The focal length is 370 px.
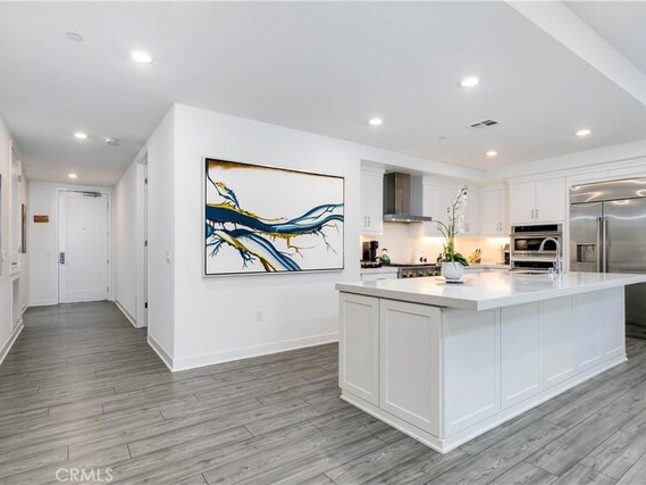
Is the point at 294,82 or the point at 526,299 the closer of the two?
the point at 526,299

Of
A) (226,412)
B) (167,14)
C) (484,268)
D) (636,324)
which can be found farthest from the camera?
(484,268)

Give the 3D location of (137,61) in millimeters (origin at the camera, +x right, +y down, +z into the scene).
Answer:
(-1377, -1341, 2713)

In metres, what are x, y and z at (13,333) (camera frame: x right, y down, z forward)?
(-3.99, 1.17, 4.65)

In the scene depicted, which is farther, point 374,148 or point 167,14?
point 374,148

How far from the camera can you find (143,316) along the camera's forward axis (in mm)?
5499

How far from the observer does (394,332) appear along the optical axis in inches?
96.7

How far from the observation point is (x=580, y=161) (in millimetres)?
5546

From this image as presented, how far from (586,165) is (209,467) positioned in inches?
241

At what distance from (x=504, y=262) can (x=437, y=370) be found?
573 cm

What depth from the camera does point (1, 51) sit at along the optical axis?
256 centimetres

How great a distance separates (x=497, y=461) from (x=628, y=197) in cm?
474

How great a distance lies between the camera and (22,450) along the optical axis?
7.07 ft

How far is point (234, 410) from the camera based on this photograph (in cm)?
272

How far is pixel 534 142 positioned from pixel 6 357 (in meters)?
6.80

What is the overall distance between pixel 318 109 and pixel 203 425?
117 inches

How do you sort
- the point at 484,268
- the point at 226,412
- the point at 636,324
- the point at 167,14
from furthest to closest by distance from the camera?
the point at 484,268
the point at 636,324
the point at 226,412
the point at 167,14

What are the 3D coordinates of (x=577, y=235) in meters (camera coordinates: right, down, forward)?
(3.75, -0.10, 5.60)

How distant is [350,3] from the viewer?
2111 millimetres

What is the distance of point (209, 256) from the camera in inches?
146

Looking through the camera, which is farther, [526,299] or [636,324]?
[636,324]

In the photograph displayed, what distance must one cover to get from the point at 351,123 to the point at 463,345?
278cm

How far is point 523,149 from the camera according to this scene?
5.32m
